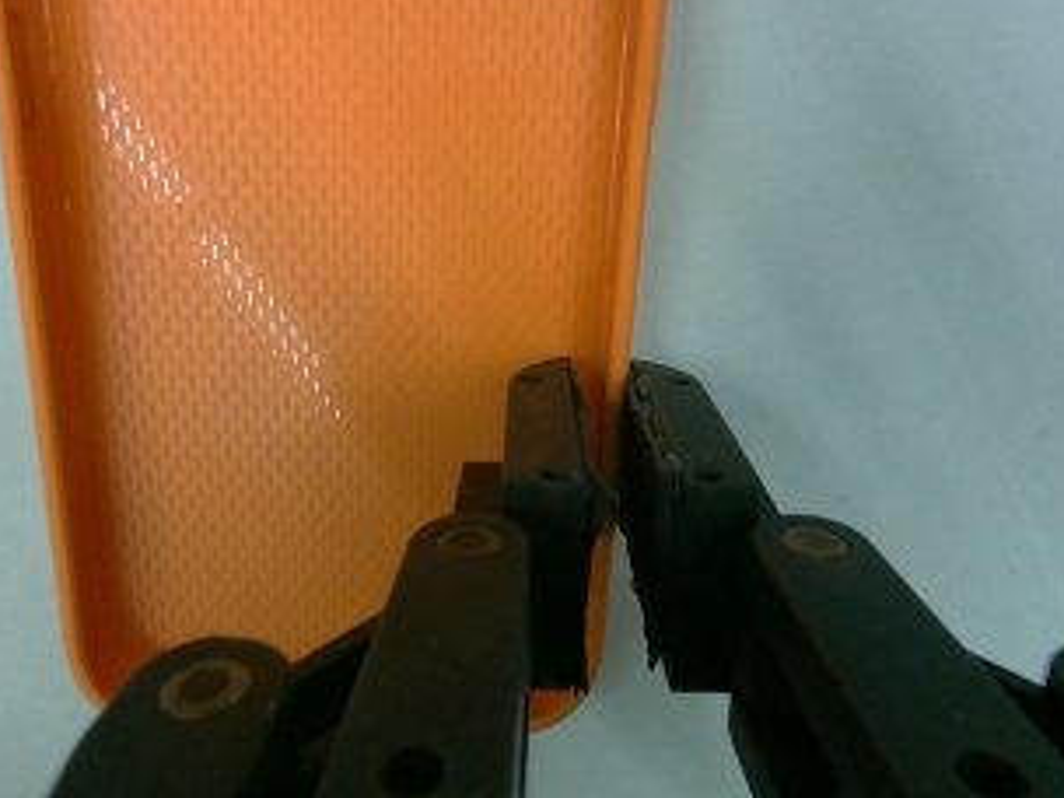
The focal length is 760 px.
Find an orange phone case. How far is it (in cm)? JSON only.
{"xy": [327, 141], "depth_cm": 8.2}
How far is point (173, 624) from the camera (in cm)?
9.6
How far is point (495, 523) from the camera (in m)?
0.07
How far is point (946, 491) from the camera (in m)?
0.12
